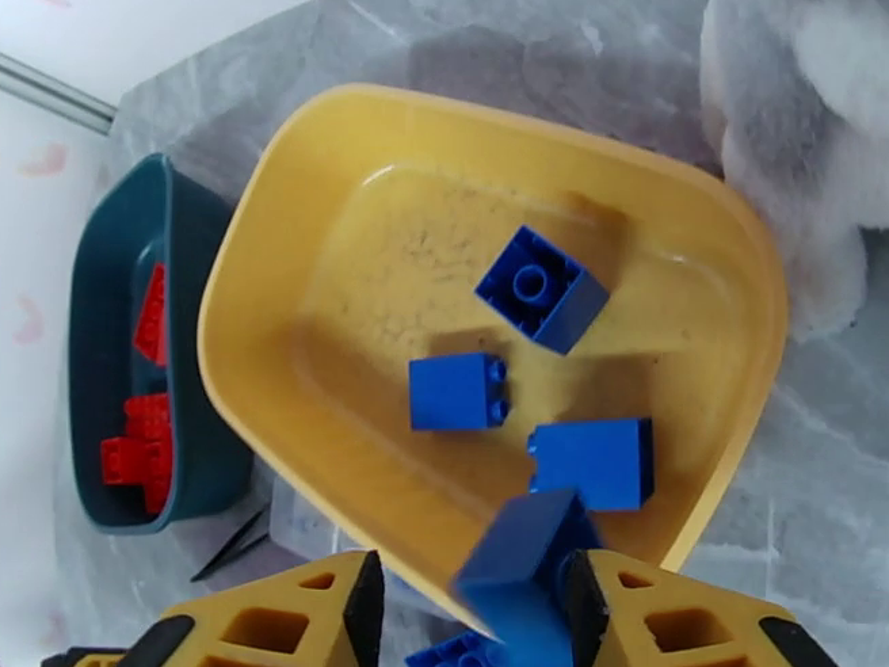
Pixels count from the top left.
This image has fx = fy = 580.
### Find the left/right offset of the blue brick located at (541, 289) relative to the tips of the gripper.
Compared with the fingertips, the blue brick located at (541, 289) sits off to the side by 0.024m to the right.

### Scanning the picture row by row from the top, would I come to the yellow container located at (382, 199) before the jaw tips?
Yes.

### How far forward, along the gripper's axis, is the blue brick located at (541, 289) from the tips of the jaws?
For the fingertips to be even with the blue brick located at (541, 289), the arm must advance 0.134m.

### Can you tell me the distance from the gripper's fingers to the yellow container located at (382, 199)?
Distance from the fingertips to the yellow container: 0.238m.

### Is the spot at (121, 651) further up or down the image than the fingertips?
The spot at (121, 651) is further down in the image.

